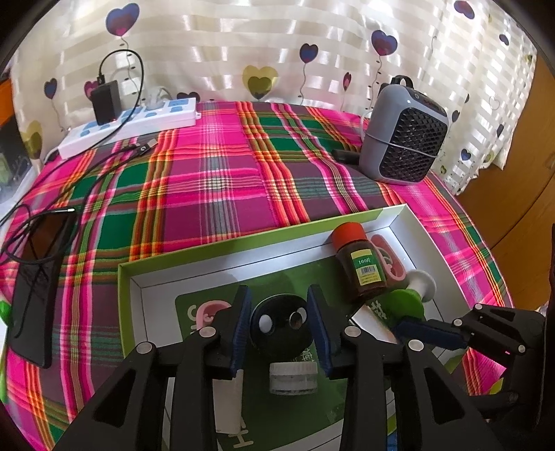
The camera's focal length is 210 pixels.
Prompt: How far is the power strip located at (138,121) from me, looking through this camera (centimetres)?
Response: around 23.0 cm

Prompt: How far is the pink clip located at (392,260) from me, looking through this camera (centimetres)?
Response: around 16.0 cm

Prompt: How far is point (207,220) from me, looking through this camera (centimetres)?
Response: around 17.3 cm

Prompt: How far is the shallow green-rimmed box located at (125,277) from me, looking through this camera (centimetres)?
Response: around 10.4 cm

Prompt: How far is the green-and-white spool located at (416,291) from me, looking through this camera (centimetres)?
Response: around 12.9 cm

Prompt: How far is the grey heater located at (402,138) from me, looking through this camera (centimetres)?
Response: around 19.4 cm

